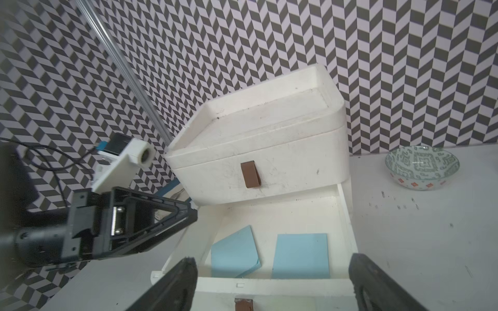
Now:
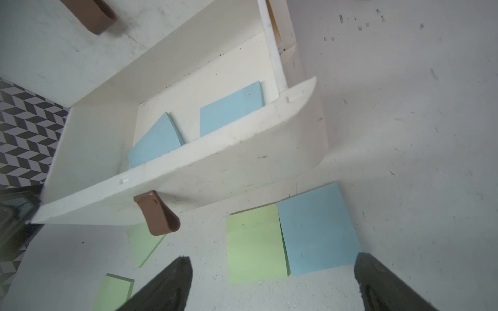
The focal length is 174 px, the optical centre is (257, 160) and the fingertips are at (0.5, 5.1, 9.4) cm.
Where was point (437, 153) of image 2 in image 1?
out of view
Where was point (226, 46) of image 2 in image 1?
[302, 196]
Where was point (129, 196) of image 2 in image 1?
[234, 296]
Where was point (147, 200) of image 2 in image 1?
[244, 305]
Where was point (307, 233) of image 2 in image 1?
out of view
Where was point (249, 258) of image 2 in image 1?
out of view
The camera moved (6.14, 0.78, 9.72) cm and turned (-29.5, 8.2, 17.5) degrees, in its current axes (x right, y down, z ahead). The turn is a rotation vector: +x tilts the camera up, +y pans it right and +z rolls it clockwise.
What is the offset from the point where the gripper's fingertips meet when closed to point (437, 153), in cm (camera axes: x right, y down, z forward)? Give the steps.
Match in image 1: out of view, so can't triangulate
Depth by eye ≈ 17.8 cm
Right of the camera = (x − centre x) × depth / focal length = (437 − 257) × 17.8 / 174 = 18.4 cm
Down from the camera = (y − centre y) × depth / focal length = (153 − 160) × 17.8 / 174 = -0.7 cm
Offset = (right, down, depth) − fingertips = (18.4, -0.7, 17.8) − (0.5, 5.1, 9.4) = (17.9, -5.8, 8.4) cm
If I closed now, would that point be between the fingertips? no
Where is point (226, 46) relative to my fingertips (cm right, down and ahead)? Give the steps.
Match in image 1: (302, 196)
Lens distortion: small, but non-square pixels can throw off triangulation
Depth by eye ≈ 19.8 cm
Right of the camera ≈ -3.6 cm
Down from the camera ≈ -12.2 cm
Offset = (right, down, depth) − fingertips = (-3.6, -12.2, 19.8) − (0.5, 5.1, 9.4) = (-4.1, -17.3, 10.4) cm
If I closed now, would that point be between the fingertips? no
